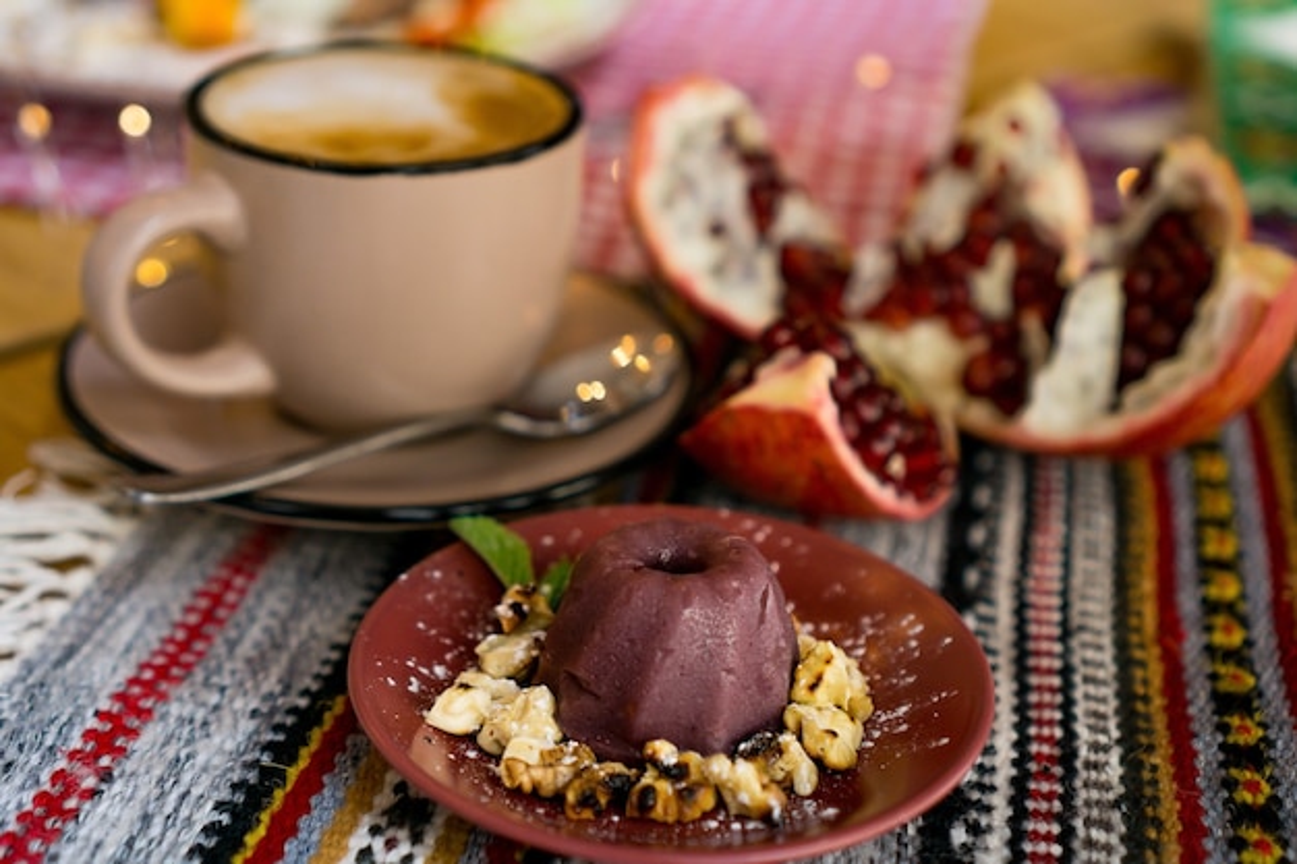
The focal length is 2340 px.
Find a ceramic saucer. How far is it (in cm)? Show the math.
Position in the image: (365, 479)
Edges: (67, 411), (664, 436)
Apparent span = √((664 − 67)² + (436 − 411)²) = 598 px
Real span ≈ 14.7 cm
Depth = focal length × real span / apparent span = 2340 × 14.7 / 598 = 57.5 cm
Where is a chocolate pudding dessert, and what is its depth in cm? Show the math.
Position in the image: (670, 641)
Edges: (539, 682), (784, 601)
Apparent span = √((784 − 539)² + (682 − 601)²) = 258 px
Real span ≈ 5.1 cm
Depth = focal length × real span / apparent span = 2340 × 5.1 / 258 = 46.3 cm
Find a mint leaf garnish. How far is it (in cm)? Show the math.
Position in the image: (496, 548)
Edges: (456, 516), (533, 581)
Apparent span = √((533 − 456)² + (581 − 516)²) = 101 px
Real span ≈ 2.2 cm
Depth = focal length × real span / apparent span = 2340 × 2.2 / 101 = 51.0 cm
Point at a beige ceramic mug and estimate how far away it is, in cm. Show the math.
Position in the image: (361, 231)
Edges: (88, 309), (581, 168)
Apparent span = √((581 − 88)² + (309 − 168)²) = 513 px
Real span ≈ 12.5 cm
Depth = focal length × real span / apparent span = 2340 × 12.5 / 513 = 57.0 cm
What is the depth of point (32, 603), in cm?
52.8
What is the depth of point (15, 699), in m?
0.496
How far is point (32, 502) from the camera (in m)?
0.559
